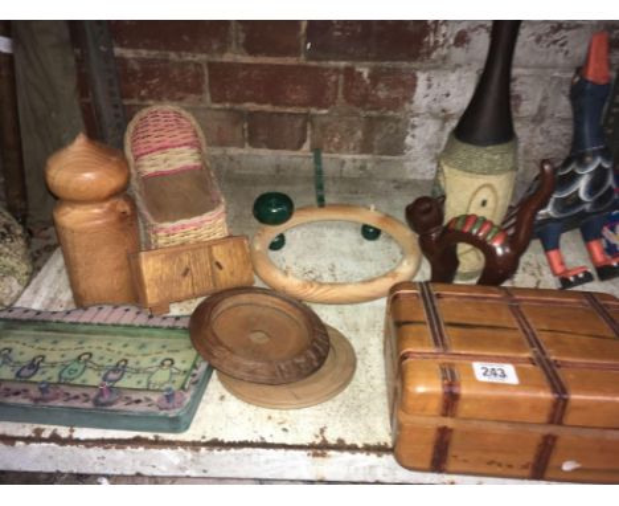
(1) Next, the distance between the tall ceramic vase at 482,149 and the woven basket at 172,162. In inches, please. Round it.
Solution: 17 inches
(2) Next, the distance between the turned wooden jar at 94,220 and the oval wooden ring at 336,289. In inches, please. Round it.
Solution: 13 inches
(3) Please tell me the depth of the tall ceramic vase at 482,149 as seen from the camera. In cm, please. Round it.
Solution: 109 centimeters
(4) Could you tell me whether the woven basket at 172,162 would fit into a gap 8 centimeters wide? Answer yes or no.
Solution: no
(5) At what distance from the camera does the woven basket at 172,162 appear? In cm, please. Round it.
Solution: 120 centimeters
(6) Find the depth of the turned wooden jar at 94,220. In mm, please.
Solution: 1030 millimeters
